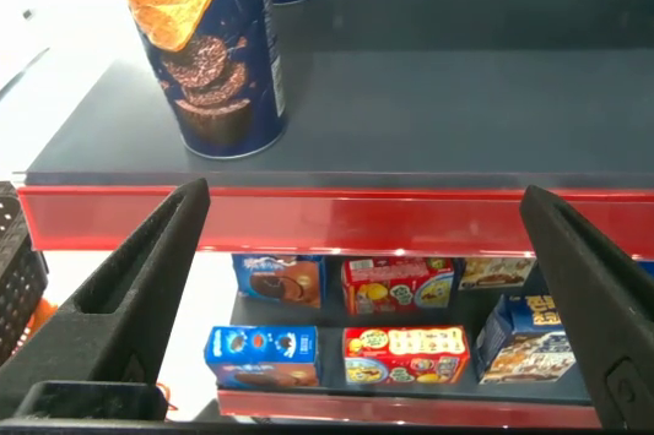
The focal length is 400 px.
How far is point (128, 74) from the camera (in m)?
0.283
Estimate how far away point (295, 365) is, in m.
0.474
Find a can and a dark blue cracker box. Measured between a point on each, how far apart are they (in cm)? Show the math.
Can: pixel (205, 31), depth ≈ 17.2 cm
Dark blue cracker box: pixel (260, 357), depth ≈ 47.4 cm
Gap across the image ≈ 24.6 cm
Depth gap = 47.4 − 17.2 = 30.2 cm
Straight-line distance = √(gap across the image² + depth gap²) = √(24.6² + 30.2²) = 39.0 cm
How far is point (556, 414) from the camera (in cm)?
51.0
